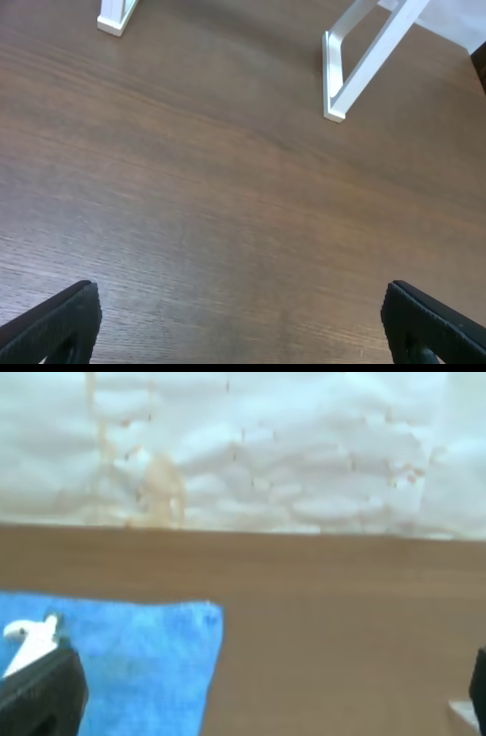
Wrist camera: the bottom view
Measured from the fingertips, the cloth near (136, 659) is 38 cm away.
